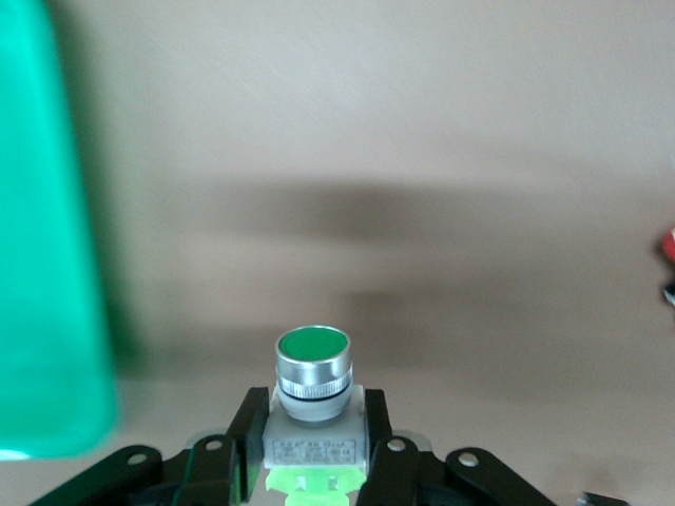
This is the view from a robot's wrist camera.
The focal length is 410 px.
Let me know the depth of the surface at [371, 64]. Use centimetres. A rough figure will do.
21

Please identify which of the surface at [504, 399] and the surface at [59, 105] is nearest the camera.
surface at [59, 105]

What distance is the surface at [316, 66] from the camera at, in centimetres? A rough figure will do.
21

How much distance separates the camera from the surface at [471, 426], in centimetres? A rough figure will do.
27

